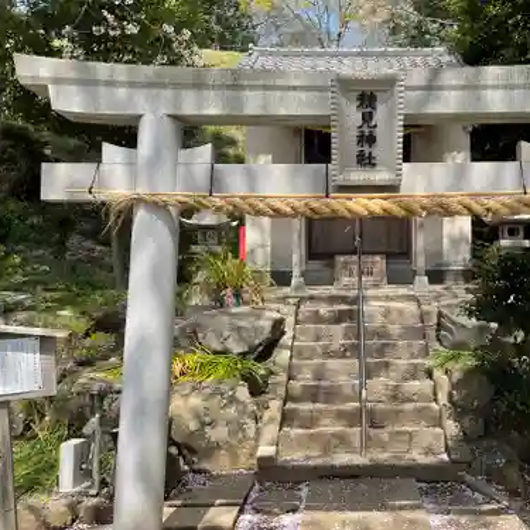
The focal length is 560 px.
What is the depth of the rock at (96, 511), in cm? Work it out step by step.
Opposite edges: (79, 510), (113, 510)
True size ≈ 32.4 cm
Size in pixels = 113 - 79 = 34 px
Distance = focal length · true size / size in pixels = 560 · 32.4 / 34 = 533.6 cm
